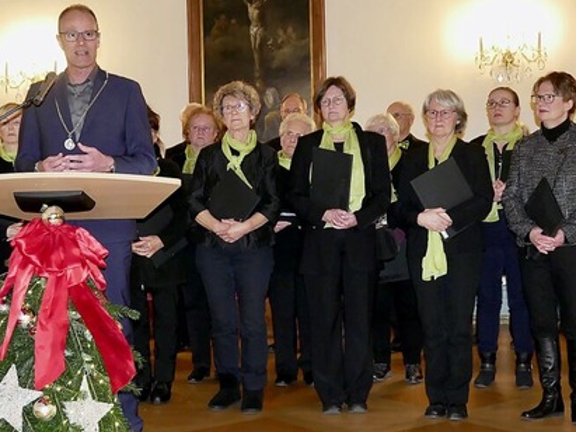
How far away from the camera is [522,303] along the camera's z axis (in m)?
6.09

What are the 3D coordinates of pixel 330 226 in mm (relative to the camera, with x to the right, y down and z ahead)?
(214, 53, 5170)

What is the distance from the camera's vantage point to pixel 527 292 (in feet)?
16.3

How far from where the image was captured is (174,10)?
9339 millimetres

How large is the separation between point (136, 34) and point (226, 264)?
15.1 feet

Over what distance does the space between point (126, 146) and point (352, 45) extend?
5518 millimetres

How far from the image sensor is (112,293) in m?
3.74

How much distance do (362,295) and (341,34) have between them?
4.37 metres

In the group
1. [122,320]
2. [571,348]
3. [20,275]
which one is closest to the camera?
[20,275]

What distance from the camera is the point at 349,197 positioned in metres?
5.19

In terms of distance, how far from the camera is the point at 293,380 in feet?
20.3

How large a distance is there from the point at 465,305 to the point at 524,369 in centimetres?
111

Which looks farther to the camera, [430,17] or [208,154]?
[430,17]

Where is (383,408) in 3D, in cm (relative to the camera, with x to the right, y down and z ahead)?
(50, 102, 536)

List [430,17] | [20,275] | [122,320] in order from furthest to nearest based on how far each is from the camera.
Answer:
1. [430,17]
2. [122,320]
3. [20,275]

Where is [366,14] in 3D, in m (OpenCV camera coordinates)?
(0.70, -1.78, 9.00)

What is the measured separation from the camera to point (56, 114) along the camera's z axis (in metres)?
3.72

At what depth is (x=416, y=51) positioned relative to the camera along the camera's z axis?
892cm

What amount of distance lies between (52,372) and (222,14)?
6.64 meters

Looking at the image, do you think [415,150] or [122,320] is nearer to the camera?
[122,320]

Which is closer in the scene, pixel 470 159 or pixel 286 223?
pixel 470 159

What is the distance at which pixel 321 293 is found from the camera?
5.23 m

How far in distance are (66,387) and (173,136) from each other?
21.3 ft
